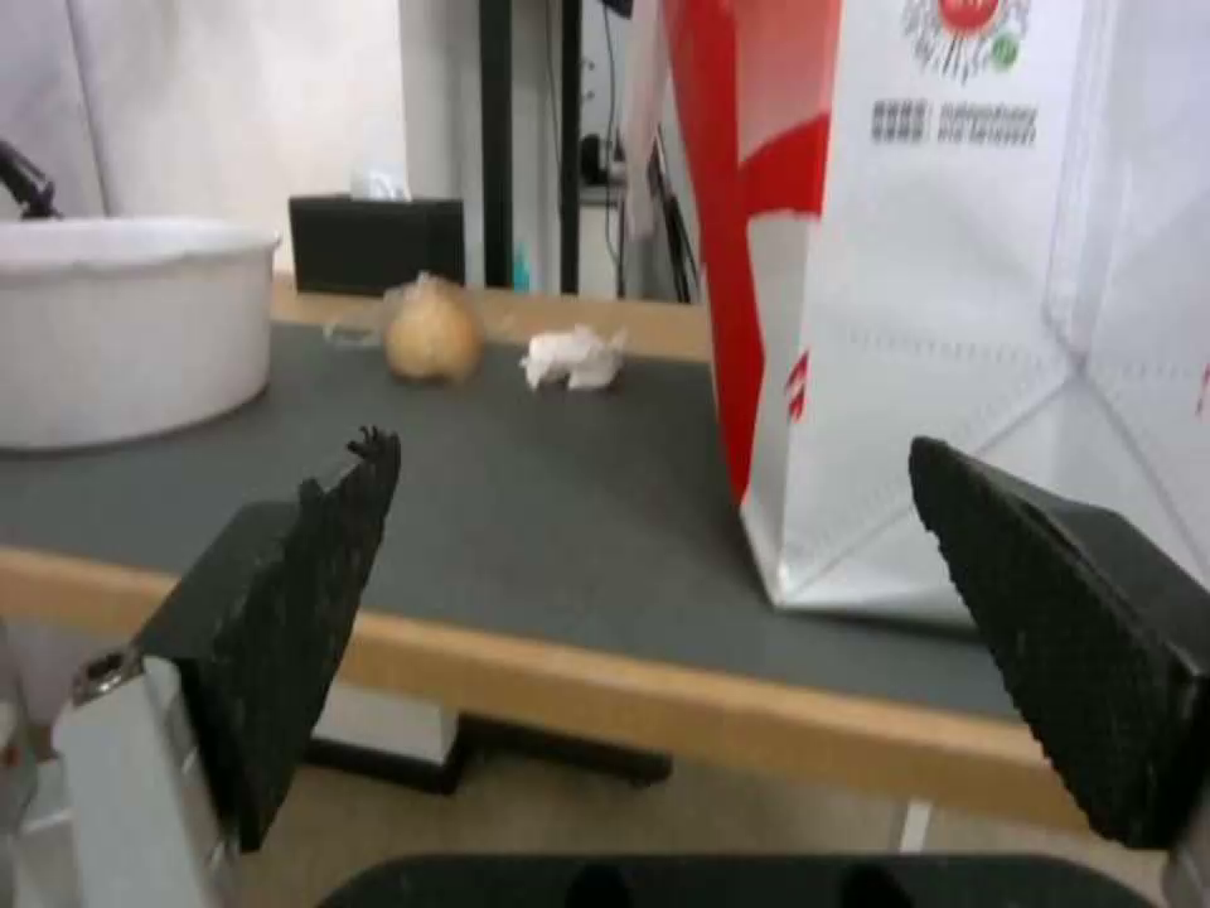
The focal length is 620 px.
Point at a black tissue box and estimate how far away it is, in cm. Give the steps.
Location: (376, 242)
Edges: (293, 245), (463, 245)
Span in the image = 463 − 293 = 170 px
Real span ≈ 22.8 cm
Distance from the camera = focal length × real span / span in the image = 620 × 22.8 / 170 = 83.2 cm
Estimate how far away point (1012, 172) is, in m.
0.24
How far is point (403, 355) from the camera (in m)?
0.54
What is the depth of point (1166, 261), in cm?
23.4
